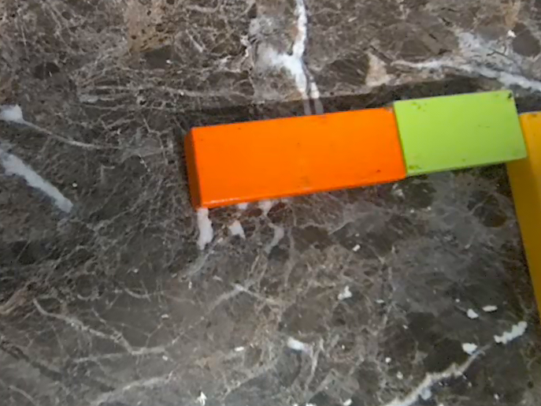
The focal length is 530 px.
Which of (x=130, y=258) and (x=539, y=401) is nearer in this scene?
(x=130, y=258)

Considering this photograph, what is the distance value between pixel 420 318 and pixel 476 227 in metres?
0.05

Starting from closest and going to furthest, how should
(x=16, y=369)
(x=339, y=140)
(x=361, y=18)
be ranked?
(x=16, y=369) < (x=339, y=140) < (x=361, y=18)

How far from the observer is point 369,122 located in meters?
0.23

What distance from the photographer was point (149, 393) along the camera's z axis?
19.8cm

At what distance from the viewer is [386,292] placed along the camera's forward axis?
24.0 centimetres

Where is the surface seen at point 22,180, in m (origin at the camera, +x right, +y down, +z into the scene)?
(-0.095, -0.008, 0.187)

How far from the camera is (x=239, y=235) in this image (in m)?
0.22

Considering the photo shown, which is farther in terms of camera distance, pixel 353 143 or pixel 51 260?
pixel 353 143

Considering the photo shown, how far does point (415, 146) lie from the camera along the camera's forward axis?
23.7 cm

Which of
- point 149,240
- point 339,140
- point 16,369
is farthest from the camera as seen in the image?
point 339,140

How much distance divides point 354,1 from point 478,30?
6.6cm

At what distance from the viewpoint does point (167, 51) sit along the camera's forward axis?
8.47 inches

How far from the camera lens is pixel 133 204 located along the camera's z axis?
20.3 cm

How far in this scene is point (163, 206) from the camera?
207mm

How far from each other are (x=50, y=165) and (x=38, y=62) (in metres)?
0.04

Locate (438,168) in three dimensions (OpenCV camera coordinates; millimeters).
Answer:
(67, -15, 240)

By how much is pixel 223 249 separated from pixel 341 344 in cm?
6.0

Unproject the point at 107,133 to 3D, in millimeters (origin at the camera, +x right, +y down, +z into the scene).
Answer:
(-66, -26, 202)

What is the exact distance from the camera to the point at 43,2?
0.20 metres

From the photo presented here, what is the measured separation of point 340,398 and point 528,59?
17.9cm

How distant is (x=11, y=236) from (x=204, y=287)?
0.08 meters

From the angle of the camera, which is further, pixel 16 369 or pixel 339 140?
pixel 339 140
